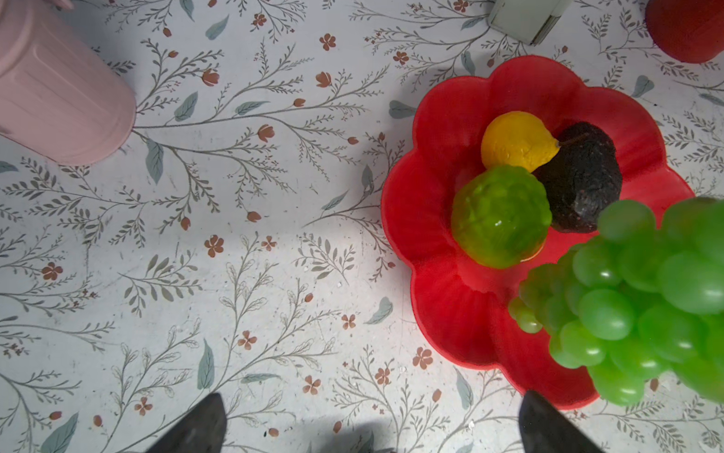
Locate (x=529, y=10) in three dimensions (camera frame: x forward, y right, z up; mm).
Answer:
(291, 157, 188)

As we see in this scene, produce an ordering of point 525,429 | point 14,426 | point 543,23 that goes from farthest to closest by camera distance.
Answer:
point 543,23 > point 14,426 > point 525,429

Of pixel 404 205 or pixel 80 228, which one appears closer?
pixel 404 205

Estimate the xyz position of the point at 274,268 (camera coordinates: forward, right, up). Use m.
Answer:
(0.270, -0.074, -0.034)

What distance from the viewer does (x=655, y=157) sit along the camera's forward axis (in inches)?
10.02

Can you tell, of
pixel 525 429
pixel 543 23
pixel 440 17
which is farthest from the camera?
pixel 440 17

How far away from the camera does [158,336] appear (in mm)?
255

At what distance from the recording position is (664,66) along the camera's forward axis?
0.329 meters

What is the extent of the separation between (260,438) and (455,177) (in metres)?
0.261

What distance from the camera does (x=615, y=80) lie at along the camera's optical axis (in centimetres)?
32.3

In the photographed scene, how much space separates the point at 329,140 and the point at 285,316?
0.499 ft

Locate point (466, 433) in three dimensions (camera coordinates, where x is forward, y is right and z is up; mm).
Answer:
(250, 85, -157)

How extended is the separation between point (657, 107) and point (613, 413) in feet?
0.938

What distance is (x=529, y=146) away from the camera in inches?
9.58

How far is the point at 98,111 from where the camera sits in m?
0.253

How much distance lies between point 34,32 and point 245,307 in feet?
0.696

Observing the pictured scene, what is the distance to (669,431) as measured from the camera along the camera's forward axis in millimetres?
256

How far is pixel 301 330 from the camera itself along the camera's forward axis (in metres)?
0.261

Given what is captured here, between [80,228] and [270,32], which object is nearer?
[80,228]

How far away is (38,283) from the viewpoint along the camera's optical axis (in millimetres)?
259

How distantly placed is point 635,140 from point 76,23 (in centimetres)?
51.9

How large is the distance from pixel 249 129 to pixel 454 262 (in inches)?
8.56

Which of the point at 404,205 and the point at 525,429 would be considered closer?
the point at 525,429
